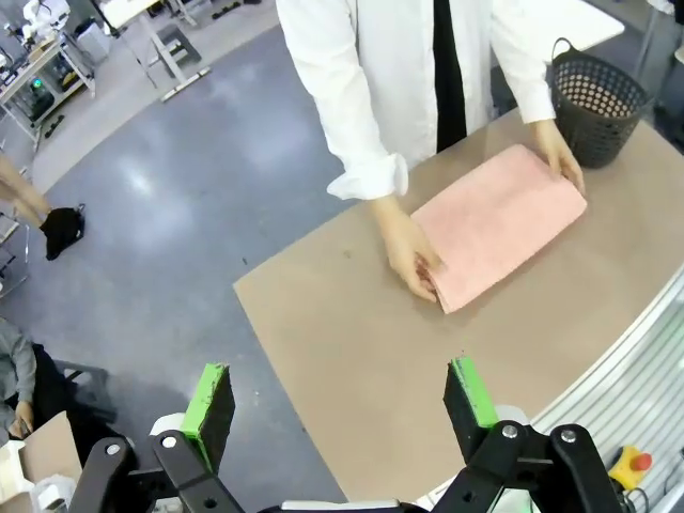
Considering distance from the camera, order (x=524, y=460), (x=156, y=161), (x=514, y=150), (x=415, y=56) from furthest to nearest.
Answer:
(x=156, y=161), (x=514, y=150), (x=415, y=56), (x=524, y=460)

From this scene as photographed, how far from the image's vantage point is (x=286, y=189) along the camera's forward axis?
2103mm

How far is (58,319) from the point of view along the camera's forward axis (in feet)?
6.86

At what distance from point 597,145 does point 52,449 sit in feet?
5.92

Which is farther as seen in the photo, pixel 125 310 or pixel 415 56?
pixel 125 310

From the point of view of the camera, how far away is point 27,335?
2.10 meters

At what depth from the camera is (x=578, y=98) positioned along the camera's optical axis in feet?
2.73

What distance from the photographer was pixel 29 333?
2.10m

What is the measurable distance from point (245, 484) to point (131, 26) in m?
5.50

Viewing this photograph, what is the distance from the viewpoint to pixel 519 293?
28.32 inches

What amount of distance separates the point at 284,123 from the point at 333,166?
538 millimetres

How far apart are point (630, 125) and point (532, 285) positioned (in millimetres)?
436

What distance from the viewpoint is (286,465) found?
1479 millimetres

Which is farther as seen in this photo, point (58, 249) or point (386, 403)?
point (58, 249)

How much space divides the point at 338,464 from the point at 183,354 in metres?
1.39

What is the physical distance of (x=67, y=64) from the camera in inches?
135.40

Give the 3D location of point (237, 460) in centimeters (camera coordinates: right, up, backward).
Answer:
(-45.8, -87.4, -152.5)

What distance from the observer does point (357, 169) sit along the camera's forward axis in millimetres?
654

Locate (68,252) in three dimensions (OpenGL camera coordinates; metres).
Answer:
(-1.977, 0.072, -2.334)

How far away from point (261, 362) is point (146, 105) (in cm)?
259.1

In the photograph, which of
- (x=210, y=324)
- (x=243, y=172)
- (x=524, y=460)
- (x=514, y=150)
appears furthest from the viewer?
(x=243, y=172)

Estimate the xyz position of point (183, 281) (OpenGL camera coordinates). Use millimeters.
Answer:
(-854, -102, -1982)

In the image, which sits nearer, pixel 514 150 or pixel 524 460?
pixel 524 460
